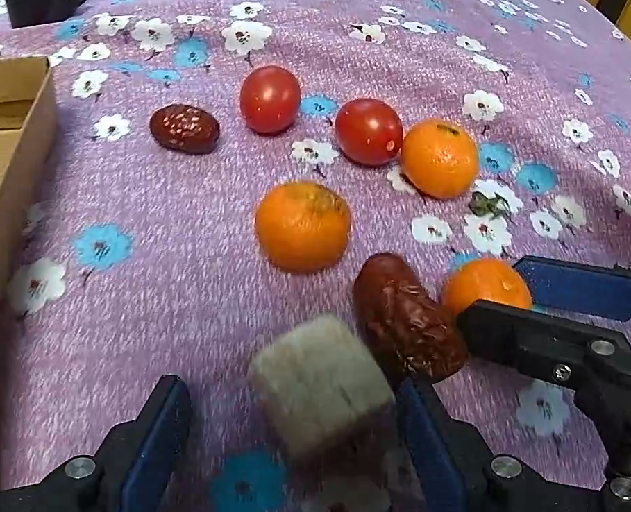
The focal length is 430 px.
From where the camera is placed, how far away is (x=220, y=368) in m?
0.129

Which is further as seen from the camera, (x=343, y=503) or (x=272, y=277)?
(x=272, y=277)

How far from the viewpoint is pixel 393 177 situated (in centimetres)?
19.1

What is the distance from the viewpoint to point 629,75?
38.5cm

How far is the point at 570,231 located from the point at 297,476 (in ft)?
0.584

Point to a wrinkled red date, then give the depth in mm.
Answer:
(407, 320), 125 mm

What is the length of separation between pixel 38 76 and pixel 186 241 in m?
0.111

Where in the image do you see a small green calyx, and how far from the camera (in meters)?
(486,205), 0.188 meters

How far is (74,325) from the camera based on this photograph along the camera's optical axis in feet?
0.419

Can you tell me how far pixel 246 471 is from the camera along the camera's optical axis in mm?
112

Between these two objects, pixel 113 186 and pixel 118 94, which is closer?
pixel 113 186

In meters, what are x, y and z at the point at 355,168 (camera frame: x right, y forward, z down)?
(0.018, 0.191, -0.039)

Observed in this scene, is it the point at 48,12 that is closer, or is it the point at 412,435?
the point at 412,435

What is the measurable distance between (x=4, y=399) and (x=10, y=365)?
0.012 m

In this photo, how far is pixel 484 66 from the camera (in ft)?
0.778

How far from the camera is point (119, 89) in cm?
19.9

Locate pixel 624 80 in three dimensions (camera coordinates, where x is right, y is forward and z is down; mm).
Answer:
(356, 366, -203)

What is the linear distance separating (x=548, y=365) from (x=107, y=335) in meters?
0.135

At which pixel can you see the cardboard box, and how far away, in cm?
[23, 205], 13.8 cm

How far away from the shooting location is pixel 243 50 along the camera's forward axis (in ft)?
0.730
